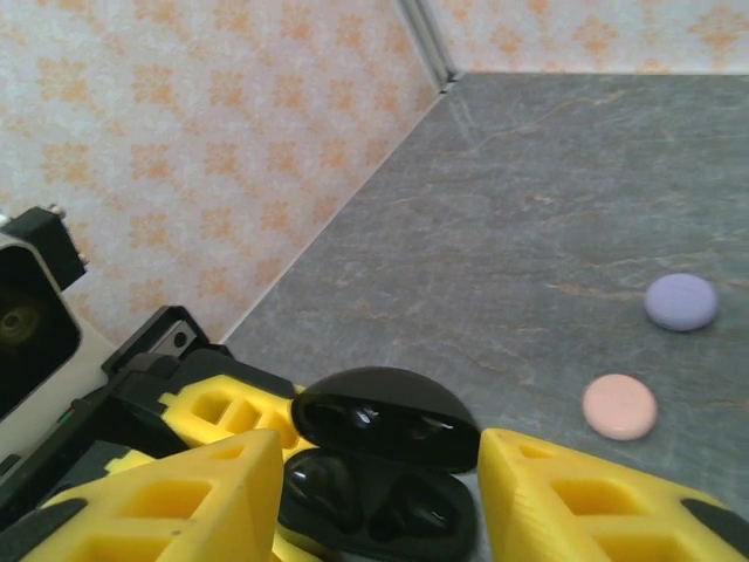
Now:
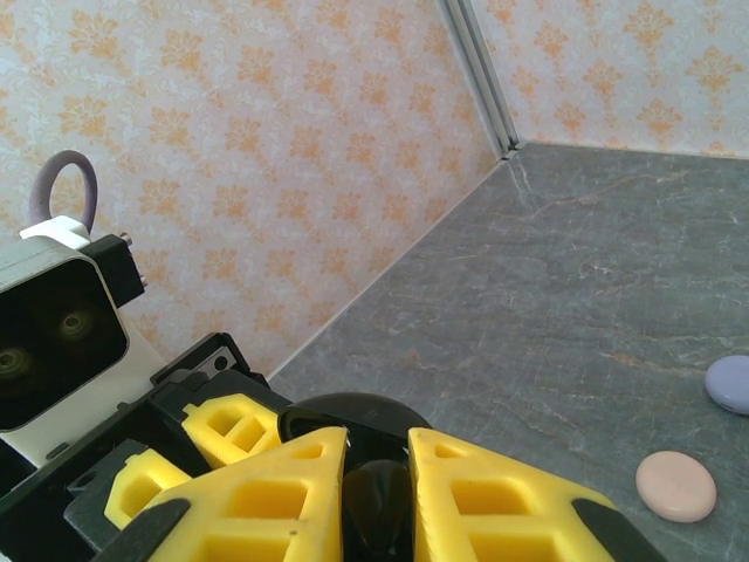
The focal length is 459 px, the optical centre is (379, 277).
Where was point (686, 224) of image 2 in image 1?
[624, 146]
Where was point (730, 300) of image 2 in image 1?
[667, 219]
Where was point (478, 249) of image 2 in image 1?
[421, 190]
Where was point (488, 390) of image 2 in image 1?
[439, 333]
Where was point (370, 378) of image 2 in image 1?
[321, 333]
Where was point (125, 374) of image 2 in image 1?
moved
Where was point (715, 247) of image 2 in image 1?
[652, 167]
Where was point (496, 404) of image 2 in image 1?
[448, 346]
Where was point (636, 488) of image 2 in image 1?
[583, 413]
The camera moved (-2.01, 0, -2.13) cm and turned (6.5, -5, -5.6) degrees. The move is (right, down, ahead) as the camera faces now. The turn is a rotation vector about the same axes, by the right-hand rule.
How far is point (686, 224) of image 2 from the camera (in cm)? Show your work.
Same point in image 1: (624, 146)
Lens distortion: small
With the camera's turn undone = (624, 146) rotated by (-6.5, 5, 5.6) degrees = (681, 222)
Shift in x = 681 - 686 = -5 px, too small to triangulate
Estimated depth ~ 51.4 cm
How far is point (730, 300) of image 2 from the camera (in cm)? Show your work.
Same point in image 1: (667, 219)
Lens distortion: small
With the camera's turn undone = (667, 219) rotated by (-6.5, 5, 5.6) degrees = (727, 301)
Shift in x = 727 - 730 = -3 px, too small to triangulate
Estimated depth ~ 42.5 cm
